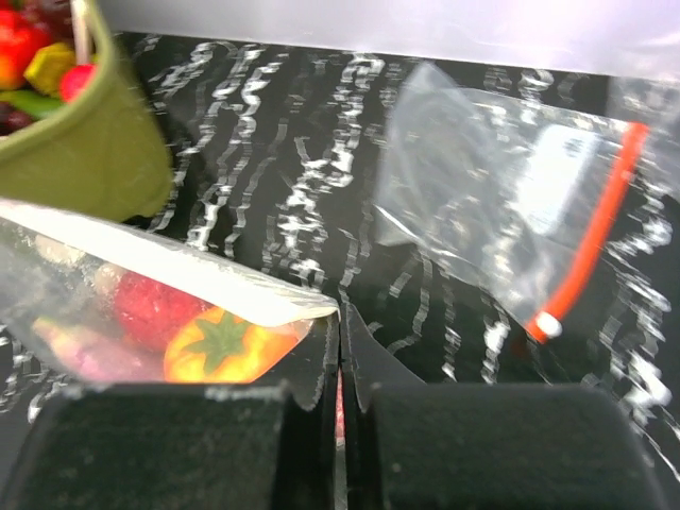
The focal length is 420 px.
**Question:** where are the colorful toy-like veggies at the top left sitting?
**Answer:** in the green bin

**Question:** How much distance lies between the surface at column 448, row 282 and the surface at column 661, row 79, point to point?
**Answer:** Approximately 323mm

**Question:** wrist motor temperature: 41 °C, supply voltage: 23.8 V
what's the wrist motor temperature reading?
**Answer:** the wrist motor is at 41 °c.

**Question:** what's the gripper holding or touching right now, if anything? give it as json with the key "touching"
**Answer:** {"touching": "white edge of a clear bag"}

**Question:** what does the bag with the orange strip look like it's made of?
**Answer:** clear plastic

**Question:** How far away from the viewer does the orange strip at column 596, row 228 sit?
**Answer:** Approximately 400mm

